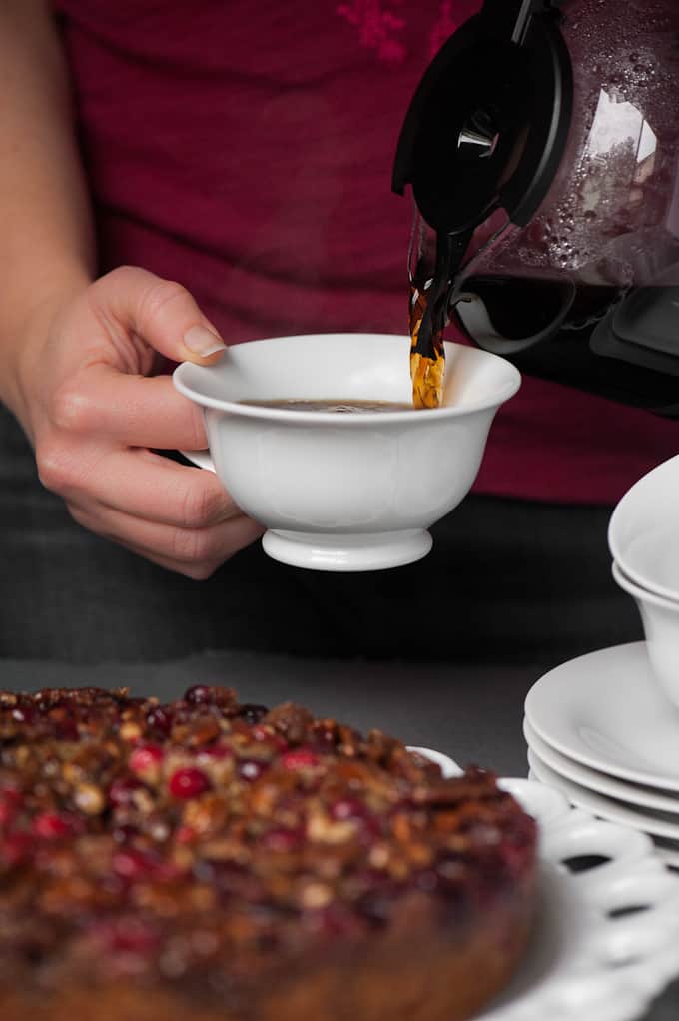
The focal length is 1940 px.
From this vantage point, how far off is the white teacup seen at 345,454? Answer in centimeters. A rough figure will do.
Around 54 cm.
